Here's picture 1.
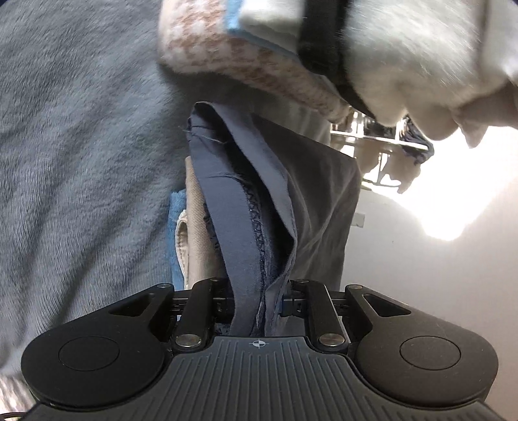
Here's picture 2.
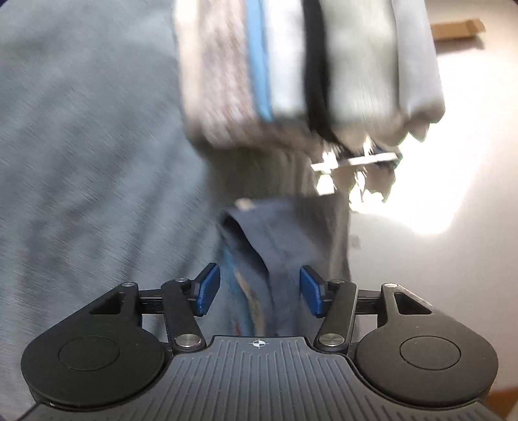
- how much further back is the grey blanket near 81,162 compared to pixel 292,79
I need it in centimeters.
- My estimate is 2.3 centimeters.
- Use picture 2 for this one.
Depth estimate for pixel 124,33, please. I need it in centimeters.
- That's 13.4 centimeters.
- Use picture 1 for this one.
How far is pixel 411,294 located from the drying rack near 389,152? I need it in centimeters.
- 74.6 centimeters
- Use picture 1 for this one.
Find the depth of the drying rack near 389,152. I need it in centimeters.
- Somewhere near 96.4 centimeters.
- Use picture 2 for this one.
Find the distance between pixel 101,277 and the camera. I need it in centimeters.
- It's 12.6 centimeters away.
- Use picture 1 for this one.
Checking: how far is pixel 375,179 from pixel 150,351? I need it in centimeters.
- About 117.3 centimeters apart.
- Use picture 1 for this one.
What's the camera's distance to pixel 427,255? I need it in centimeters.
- It's about 95.4 centimeters away.
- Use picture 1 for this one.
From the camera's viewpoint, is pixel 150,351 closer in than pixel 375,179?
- yes
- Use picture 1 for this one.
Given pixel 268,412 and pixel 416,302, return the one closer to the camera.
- Pixel 268,412 is closer to the camera.
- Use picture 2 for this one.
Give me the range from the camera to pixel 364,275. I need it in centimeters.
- Around 123.7 centimeters.
